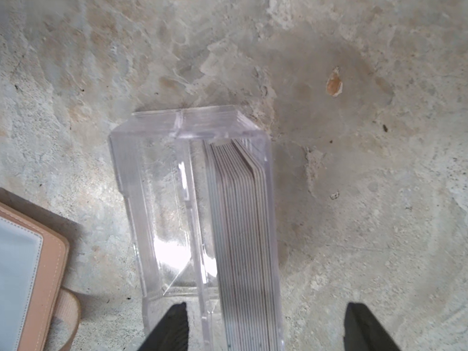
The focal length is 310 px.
how far sideways is the credit cards @ <250, 231> from the tool tip
=> left: 0.6 cm
In gripper-forward terms, how far away is the credit cards @ <250, 231> from the tips?
=> roughly 1.5 cm
